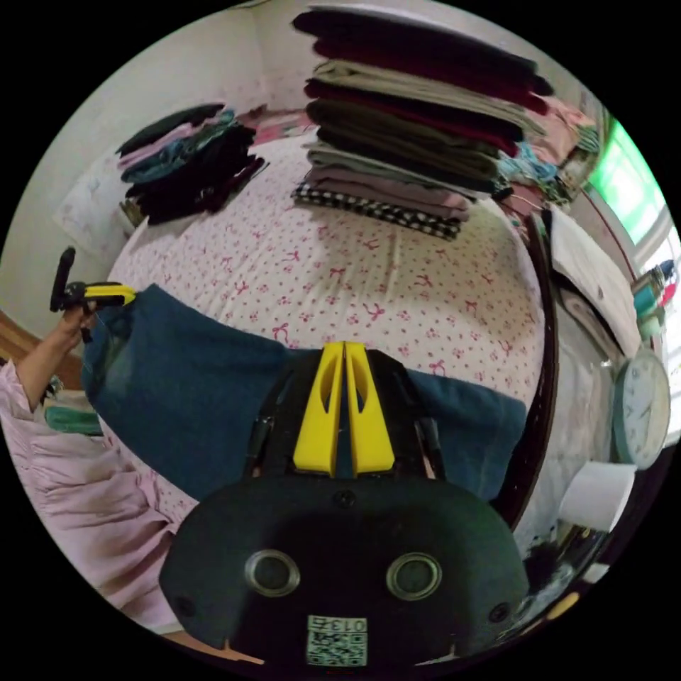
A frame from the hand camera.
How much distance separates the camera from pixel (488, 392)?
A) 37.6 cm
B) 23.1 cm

B) 23.1 cm

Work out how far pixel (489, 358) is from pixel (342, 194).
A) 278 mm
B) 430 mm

B) 430 mm

